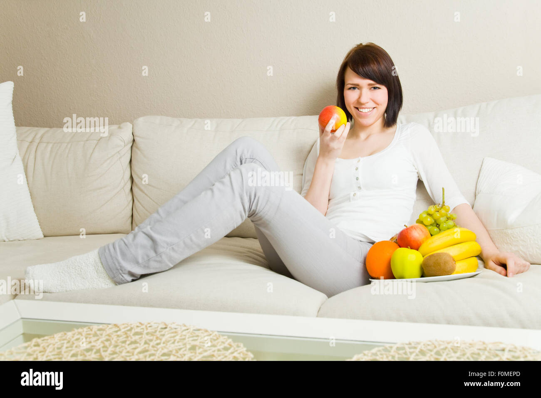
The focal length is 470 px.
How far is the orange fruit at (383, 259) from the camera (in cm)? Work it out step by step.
Edge pixels: (382, 240), (382, 279)
Actual span ≈ 11.1 cm
Span in pixels = 279 − 240 = 39 px
Distance = focal length × actual span / span in pixels = 470 × 11.1 / 39 = 133.8 cm
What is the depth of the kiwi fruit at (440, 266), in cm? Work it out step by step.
Edge pixels: (421, 264), (456, 264)
Actual span ≈ 9.1 cm
Span in pixels = 456 − 421 = 35 px
Distance = focal length × actual span / span in pixels = 470 × 9.1 / 35 = 122.2 cm
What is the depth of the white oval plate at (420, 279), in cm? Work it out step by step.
Edge pixels: (372, 282), (481, 272)
Actual span ≈ 29.3 cm
Span in pixels = √((481 − 372)² + (282 − 272)²) = 109 px
Distance = focal length × actual span / span in pixels = 470 × 29.3 / 109 = 126.3 cm
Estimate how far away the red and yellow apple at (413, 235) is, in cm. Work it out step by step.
Edge pixels: (396, 236), (430, 236)
Actual span ≈ 9.6 cm
Span in pixels = 430 − 396 = 34 px
Distance = focal length × actual span / span in pixels = 470 × 9.6 / 34 = 132.7 cm
